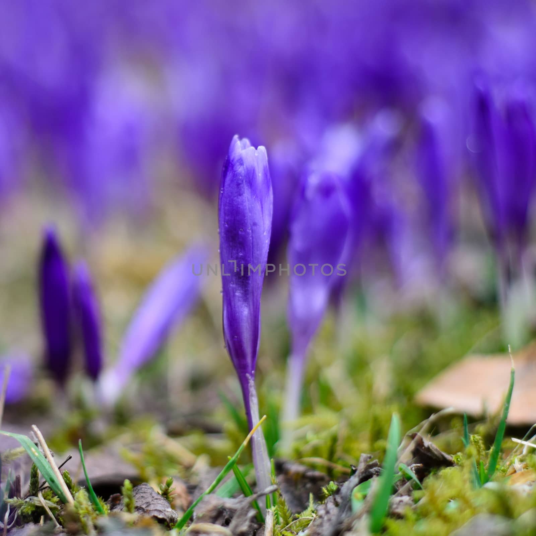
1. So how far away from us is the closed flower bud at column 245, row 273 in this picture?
0.164 m.
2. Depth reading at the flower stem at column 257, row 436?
0.166 m.
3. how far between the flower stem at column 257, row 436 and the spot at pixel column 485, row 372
0.073 m.
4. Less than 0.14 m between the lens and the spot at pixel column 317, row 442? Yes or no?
No.
